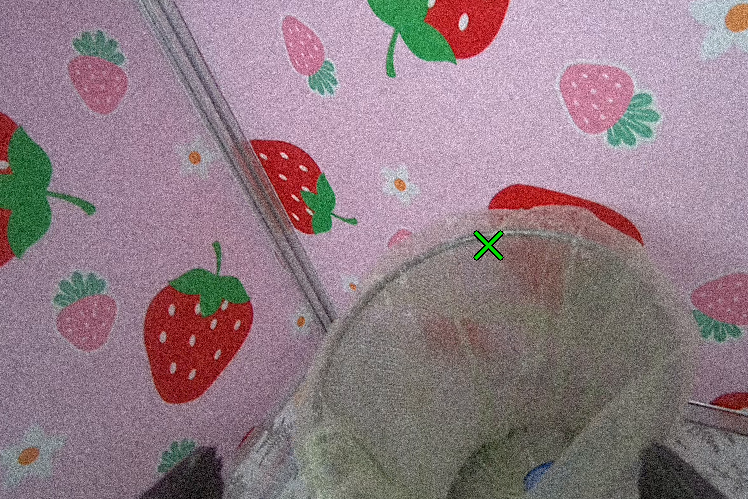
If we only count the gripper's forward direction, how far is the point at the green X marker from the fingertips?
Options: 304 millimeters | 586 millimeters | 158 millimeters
304 millimeters

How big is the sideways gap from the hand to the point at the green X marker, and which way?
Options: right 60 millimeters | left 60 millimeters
right 60 millimeters

